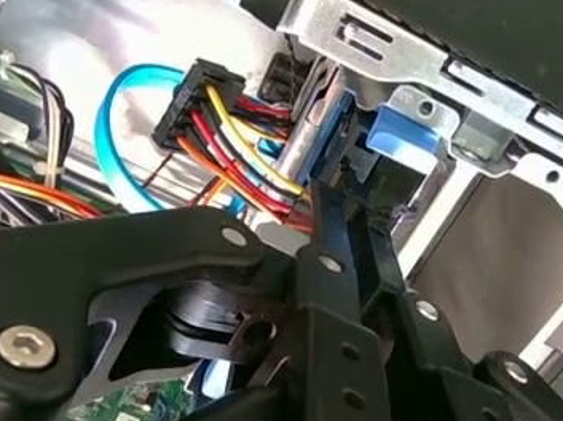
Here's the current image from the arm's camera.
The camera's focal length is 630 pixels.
Please, the length of the blue block (cm)? Leave out the unit.
=> 1.6
How far away from the viewer does the blue block sit (cm)? Leave out the unit.
=> 14.8
For a two-finger grasp, how wide is the blue block (cm)? Leave out the unit.
=> 1.0
